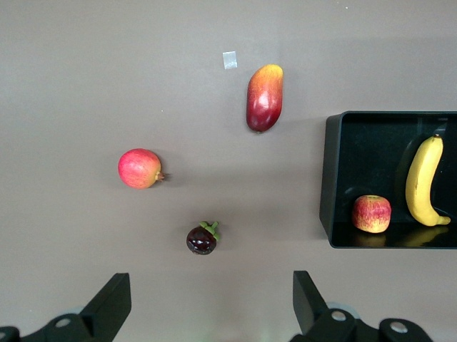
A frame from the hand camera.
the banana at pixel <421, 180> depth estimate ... 52.5 centimeters.
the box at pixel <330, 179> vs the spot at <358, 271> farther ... The spot at <358, 271>.
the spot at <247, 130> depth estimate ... 54.5 centimeters.
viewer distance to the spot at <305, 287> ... 12.9 centimeters.
